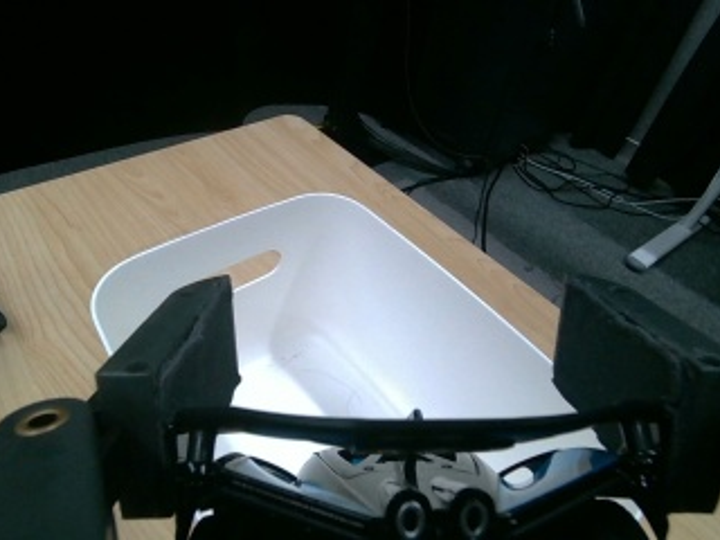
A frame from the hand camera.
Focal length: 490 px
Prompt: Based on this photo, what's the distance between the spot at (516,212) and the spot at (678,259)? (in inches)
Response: 22 inches

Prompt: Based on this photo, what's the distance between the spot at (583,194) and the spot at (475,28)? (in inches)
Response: 31 inches

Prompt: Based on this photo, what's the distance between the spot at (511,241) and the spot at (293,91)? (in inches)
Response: 36 inches

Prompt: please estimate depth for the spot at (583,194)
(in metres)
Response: 1.88 metres

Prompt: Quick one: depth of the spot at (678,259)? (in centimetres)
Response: 168 centimetres

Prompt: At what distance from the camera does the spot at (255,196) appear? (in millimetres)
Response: 563 millimetres

